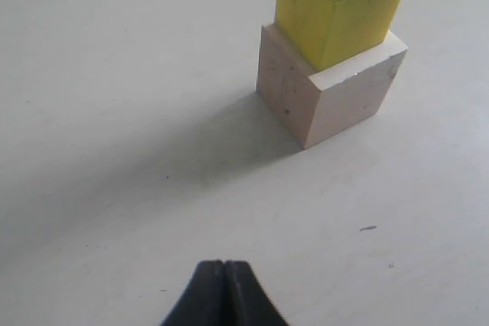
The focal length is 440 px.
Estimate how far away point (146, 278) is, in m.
0.33
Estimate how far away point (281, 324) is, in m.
0.09
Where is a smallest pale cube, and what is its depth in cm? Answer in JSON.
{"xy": [318, 105], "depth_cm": 32.9}
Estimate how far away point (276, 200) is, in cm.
35.9
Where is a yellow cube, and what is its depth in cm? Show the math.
Pixel: (329, 28)
Opposite edges: (276, 25), (390, 25)
Apparent size = 390 - 276 = 114 px
Real size ≈ 8.1 cm
Distance = focal length * real size / apparent size = 440 * 8.1 / 114 = 31.3 cm
